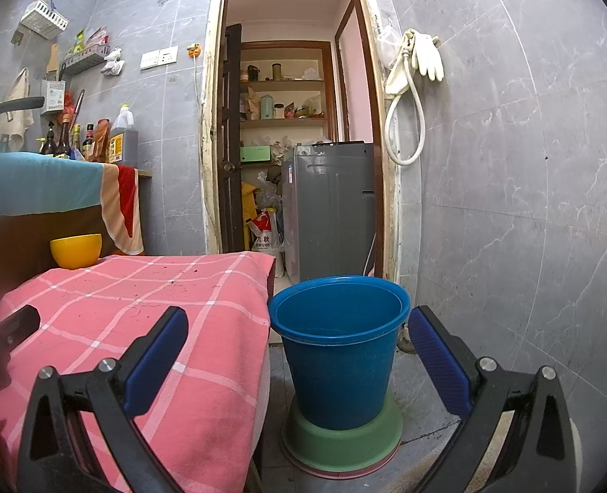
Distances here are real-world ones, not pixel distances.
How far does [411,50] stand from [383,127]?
35.0 centimetres

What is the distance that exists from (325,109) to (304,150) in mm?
1109

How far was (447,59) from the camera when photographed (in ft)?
1.95

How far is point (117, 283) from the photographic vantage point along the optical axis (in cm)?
35.6

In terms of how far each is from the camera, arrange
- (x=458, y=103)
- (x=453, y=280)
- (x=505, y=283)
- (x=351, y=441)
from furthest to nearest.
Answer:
(x=453, y=280)
(x=458, y=103)
(x=505, y=283)
(x=351, y=441)

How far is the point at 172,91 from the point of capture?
770mm

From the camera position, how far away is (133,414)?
5.5cm

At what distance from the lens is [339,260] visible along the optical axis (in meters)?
1.39

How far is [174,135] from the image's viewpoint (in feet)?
2.67

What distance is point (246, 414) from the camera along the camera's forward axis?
18.3 centimetres

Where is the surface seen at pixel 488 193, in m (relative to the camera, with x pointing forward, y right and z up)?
(0.582, 0.528, 0.143)

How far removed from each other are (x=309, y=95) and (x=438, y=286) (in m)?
2.02

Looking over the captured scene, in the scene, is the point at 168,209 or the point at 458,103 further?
the point at 168,209

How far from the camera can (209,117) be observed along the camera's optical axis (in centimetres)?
82.8

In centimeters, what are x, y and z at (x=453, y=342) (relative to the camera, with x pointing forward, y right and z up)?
(7.9, 5.6, -3.6)

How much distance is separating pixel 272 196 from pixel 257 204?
135mm

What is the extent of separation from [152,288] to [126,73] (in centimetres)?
102.0

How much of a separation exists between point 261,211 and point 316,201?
74.9 centimetres

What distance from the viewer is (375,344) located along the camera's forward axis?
14.53 inches

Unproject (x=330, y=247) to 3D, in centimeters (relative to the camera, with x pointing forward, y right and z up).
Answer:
(136.7, 14.4, -0.8)

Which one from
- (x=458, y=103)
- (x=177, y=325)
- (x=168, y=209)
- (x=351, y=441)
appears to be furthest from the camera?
(x=168, y=209)

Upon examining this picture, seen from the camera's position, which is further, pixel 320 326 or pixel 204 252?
pixel 204 252

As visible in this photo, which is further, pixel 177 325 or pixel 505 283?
pixel 505 283
